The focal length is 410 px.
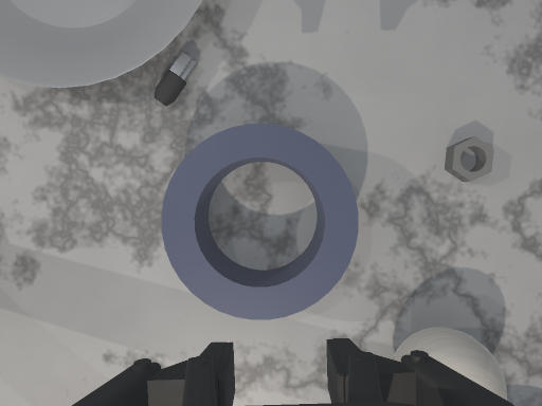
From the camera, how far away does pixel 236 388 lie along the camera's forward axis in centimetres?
29.1

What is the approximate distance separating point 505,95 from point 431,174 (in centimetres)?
7.3

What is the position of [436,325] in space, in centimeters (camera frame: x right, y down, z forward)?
(11.6, 8.6, 28.6)

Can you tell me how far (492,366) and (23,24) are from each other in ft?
1.20

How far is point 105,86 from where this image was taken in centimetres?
28.2

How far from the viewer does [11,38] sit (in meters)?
0.27

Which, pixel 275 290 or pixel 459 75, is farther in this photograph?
pixel 459 75

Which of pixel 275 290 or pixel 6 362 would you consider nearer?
pixel 275 290

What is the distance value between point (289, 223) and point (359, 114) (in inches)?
3.51

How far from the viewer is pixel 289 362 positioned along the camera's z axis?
289mm

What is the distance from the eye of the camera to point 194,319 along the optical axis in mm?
289

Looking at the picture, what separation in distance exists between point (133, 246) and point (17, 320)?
0.10 metres

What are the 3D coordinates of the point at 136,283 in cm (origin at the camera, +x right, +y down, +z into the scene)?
(-9.6, 5.7, 28.9)

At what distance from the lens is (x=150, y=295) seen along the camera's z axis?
0.29 m

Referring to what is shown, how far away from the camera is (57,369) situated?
29.3 centimetres

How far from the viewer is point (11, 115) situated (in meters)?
0.28
